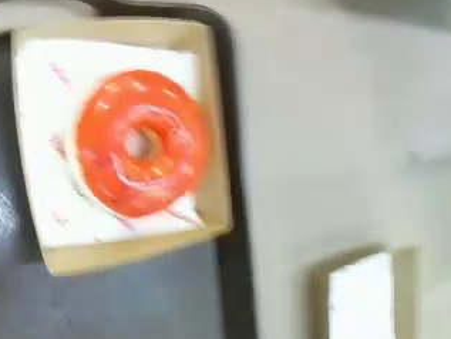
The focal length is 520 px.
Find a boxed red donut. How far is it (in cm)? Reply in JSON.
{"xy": [118, 98], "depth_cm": 29.6}
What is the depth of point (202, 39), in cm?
33.2
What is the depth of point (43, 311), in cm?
31.4
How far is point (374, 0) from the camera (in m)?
0.483
